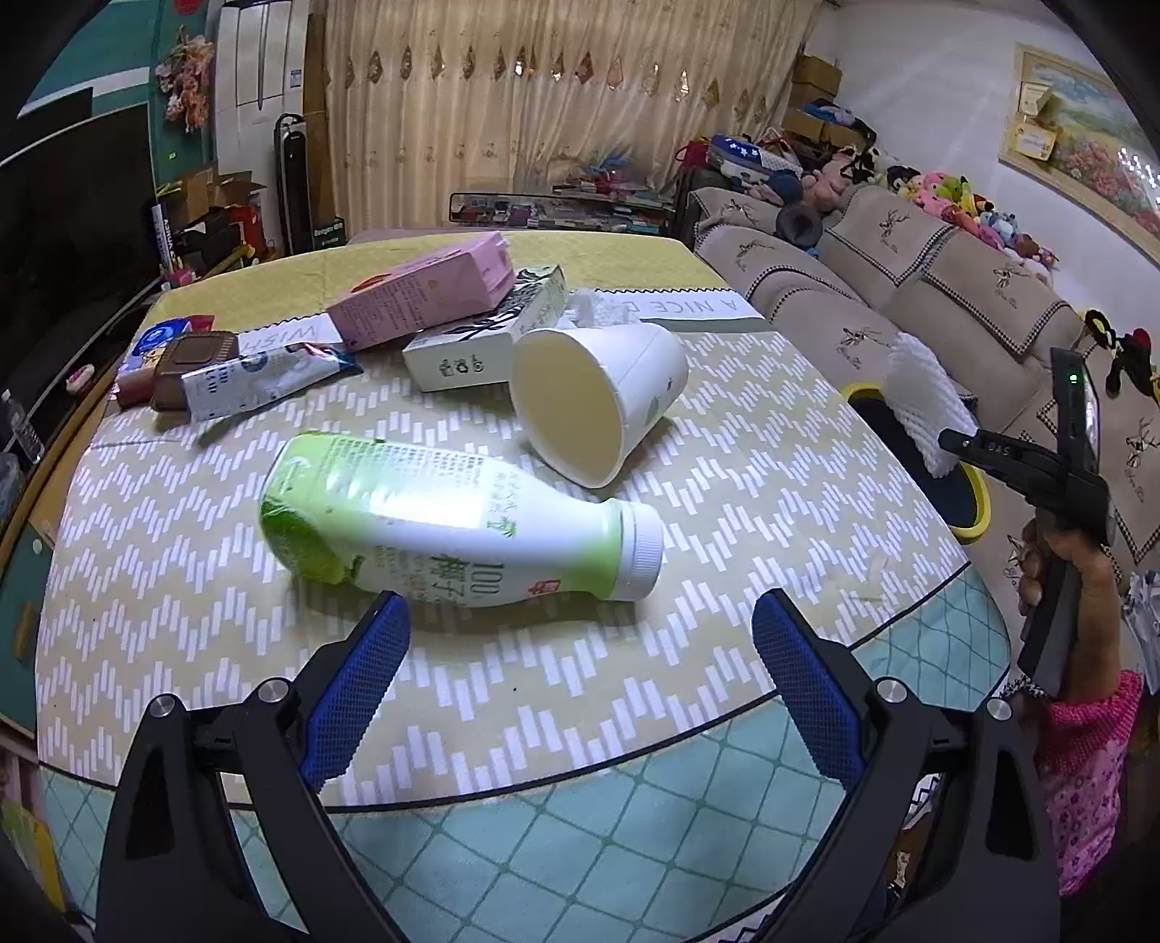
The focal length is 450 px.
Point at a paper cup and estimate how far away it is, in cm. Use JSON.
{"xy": [589, 391], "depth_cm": 19.5}
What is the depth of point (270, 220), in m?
1.632
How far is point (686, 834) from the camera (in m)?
0.120
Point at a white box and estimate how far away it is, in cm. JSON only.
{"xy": [469, 352], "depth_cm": 23.4}
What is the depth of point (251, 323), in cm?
29.4
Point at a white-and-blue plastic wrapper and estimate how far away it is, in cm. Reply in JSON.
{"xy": [243, 384], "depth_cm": 21.1}
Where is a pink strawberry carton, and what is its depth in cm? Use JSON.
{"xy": [453, 283], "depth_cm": 23.1}
